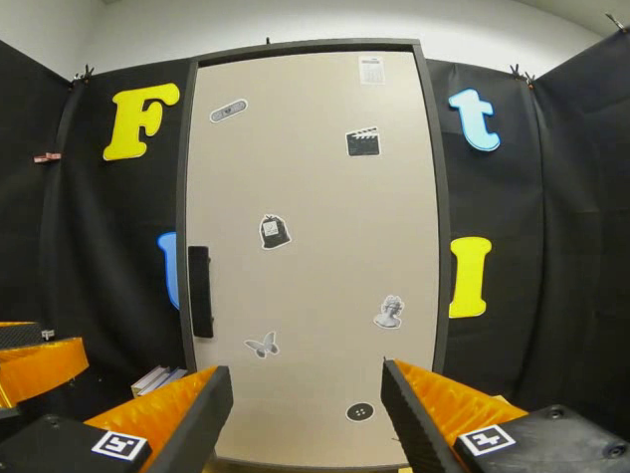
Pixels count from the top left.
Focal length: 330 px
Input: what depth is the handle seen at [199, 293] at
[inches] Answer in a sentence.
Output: The camera is separated from the handle seen at [199, 293] by 15.9 inches.
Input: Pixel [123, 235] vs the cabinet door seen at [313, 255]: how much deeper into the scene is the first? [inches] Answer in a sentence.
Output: Pixel [123, 235] is farther from the camera than the cabinet door seen at [313, 255] by 18.7 inches.
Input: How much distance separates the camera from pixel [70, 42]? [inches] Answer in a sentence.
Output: As far as I can tell, pixel [70, 42] is 33.5 inches from the camera.
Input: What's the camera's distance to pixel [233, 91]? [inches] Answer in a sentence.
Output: Relative to the camera, pixel [233, 91] sits at a depth of 16.9 inches.
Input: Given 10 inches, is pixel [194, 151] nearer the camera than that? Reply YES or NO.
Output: NO.
